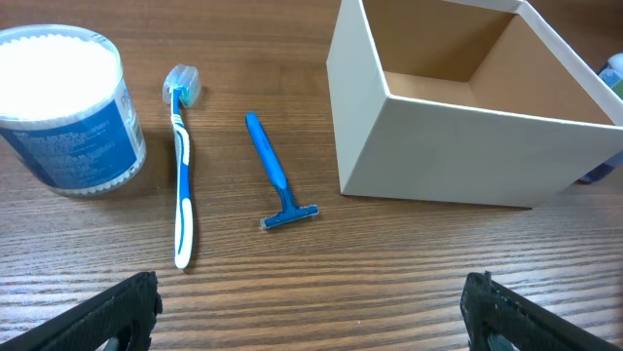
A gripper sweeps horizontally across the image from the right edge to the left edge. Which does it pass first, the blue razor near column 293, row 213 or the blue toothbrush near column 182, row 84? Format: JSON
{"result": "the blue razor"}
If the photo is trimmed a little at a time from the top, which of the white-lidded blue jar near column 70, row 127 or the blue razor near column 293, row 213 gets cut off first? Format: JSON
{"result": "the white-lidded blue jar"}
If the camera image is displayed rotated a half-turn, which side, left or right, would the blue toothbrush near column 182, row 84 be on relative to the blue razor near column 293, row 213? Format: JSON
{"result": "right"}
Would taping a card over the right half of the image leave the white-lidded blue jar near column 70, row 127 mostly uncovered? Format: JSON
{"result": "yes"}
